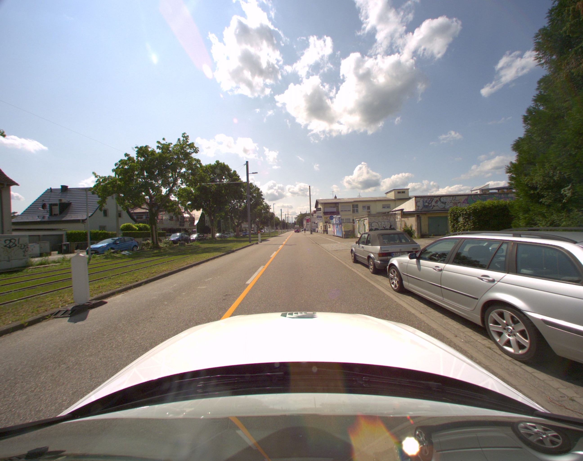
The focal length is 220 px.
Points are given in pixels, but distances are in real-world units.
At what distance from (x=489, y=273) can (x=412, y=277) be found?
5.68 ft

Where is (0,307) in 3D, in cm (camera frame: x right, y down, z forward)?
(-715, 187, 527)

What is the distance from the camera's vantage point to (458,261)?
3466 millimetres

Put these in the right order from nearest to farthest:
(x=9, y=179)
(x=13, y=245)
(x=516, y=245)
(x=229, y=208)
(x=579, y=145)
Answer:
(x=516, y=245), (x=579, y=145), (x=13, y=245), (x=9, y=179), (x=229, y=208)

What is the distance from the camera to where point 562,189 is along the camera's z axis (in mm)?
6842

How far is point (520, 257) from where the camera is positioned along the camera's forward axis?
2573 mm

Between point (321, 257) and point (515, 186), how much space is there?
845cm

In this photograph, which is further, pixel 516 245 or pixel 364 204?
pixel 364 204

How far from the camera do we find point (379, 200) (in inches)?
2028

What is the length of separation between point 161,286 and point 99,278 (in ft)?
13.9

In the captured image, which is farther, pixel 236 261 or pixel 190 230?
pixel 190 230

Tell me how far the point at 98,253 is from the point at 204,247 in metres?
8.51

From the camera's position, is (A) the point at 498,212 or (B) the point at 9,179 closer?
(A) the point at 498,212

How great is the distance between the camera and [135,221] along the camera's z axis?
127ft

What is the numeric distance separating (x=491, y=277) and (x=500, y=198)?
16147 mm

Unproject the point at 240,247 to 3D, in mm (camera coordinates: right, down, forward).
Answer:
(-4926, 1640, 19335)

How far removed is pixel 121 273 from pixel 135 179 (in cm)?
1285

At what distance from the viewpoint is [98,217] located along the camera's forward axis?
104 ft

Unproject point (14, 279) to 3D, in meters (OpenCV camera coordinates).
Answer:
(-12.15, 2.12, 9.44)

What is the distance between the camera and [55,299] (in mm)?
5706

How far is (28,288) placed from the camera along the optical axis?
24.0 ft

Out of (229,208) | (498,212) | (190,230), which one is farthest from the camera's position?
(190,230)

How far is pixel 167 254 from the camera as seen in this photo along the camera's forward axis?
56.5 ft
